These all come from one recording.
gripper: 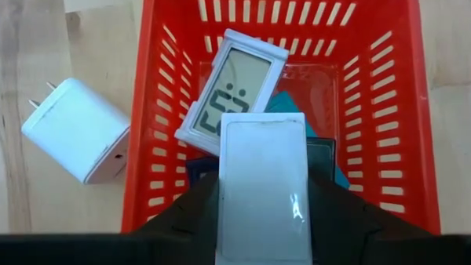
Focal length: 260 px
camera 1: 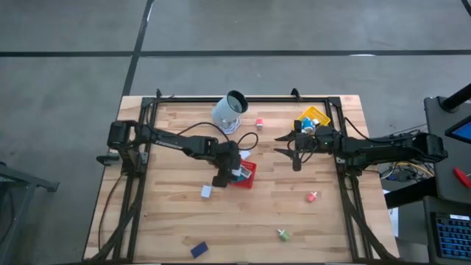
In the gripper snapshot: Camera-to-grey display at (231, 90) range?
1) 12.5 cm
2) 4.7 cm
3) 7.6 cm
1
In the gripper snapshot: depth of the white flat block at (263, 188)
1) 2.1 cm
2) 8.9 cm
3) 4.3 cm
2
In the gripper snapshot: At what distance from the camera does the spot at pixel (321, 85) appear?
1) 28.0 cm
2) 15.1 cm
2
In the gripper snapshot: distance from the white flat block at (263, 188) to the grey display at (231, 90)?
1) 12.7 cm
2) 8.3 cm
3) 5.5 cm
3
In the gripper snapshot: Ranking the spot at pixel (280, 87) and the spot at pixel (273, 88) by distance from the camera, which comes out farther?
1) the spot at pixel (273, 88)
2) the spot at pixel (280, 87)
2
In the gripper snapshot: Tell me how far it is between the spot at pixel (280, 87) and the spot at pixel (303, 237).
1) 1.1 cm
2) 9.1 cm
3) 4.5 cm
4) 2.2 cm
2
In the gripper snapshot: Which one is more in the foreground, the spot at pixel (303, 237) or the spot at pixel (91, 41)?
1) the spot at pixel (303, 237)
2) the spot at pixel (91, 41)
1
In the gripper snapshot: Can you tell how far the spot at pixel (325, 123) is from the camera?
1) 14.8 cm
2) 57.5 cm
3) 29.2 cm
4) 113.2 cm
1
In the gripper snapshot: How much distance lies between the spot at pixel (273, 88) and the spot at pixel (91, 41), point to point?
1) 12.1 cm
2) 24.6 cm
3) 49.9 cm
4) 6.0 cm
1
